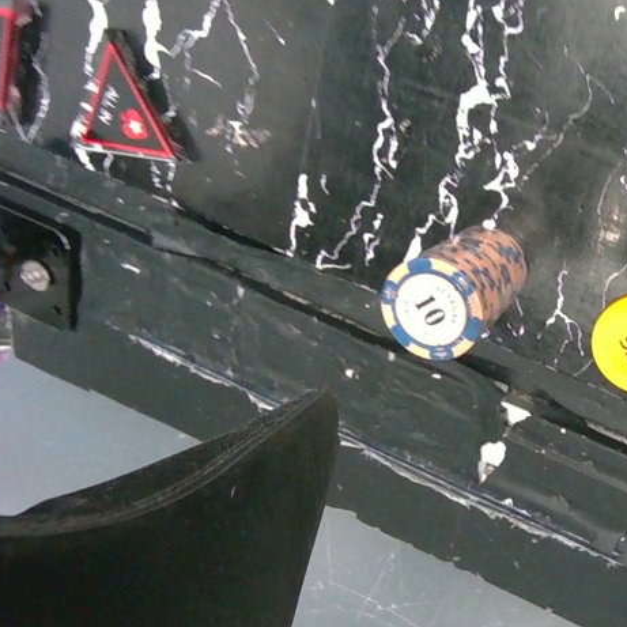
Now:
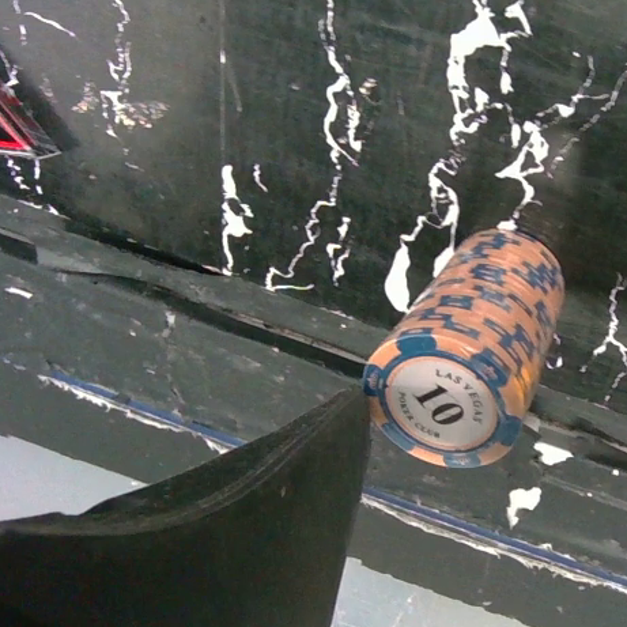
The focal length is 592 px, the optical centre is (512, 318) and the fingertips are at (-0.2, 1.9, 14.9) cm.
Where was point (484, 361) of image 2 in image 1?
[460, 276]
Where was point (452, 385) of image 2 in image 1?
[439, 295]
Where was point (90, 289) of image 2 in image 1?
[185, 266]
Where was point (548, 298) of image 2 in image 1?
[511, 267]
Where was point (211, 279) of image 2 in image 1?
[276, 261]
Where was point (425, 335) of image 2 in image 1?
[425, 259]
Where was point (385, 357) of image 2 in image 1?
[398, 275]
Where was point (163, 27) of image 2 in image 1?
[279, 83]
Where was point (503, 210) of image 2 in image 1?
[487, 212]
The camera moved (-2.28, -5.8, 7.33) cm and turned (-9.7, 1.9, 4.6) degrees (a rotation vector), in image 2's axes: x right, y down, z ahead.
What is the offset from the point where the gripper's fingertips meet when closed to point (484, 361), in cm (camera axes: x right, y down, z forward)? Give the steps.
Match in image 1: (460, 276)
Lens distortion: small
Without the rotation = (460, 276) rotated by (9.7, -1.9, -4.6) degrees = (431, 178)
Disparity in y = 178 - 361 = -183 px
Pixels from centre = 178 - 318 = -140 px
Depth = (focal length * move down - pixels from centre * move ahead) / disparity = (592 * (-5.8) - (-140) * 7.33) / (-183) = (-3433.6 - (-1026.2)) / (-183) = -2407.4 / (-183) = 13.2 cm
Right of the camera = (x - centre x) * depth / focal length = (484 - 512) * 13.2 / 592 = -0.6 cm
Down from the camera = (y - centre y) * depth / focal length = (361 - 318) * 13.2 / 592 = 1.0 cm
Offset = (right, down, depth) - fingertips = (-0.6, 1.0, 13.2) - (-0.2, 1.9, 14.9) = (-0.4, -0.9, -1.7) cm
Between the fingers? no
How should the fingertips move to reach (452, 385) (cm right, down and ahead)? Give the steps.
Match in image 1: (439, 295)
Lens distortion: small
Without the rotation = (439, 295) rotated by (9.7, -1.9, -4.6) degrees = (412, 200)
Disparity in y = 200 - 385 = -185 px
Pixels from centre = 200 - 318 = -118 px
Depth = (focal length * move down - pixels from centre * move ahead) / disparity = (592 * (-5.8) - (-118) * 7.33) / (-185) = (-3433.6 - (-864.94)) / (-185) = -2568.66 / (-185) = 13.9 cm
Right of the camera = (x - centre x) * depth / focal length = (452 - 512) * 13.9 / 592 = -1.4 cm
Down from the camera = (y - centre y) * depth / focal length = (385 - 318) * 13.9 / 592 = 1.6 cm
Offset = (right, down, depth) - fingertips = (-1.4, 1.6, 13.9) - (-0.2, 1.9, 14.9) = (-1.2, -0.3, -1.0) cm
Between the fingers? maybe
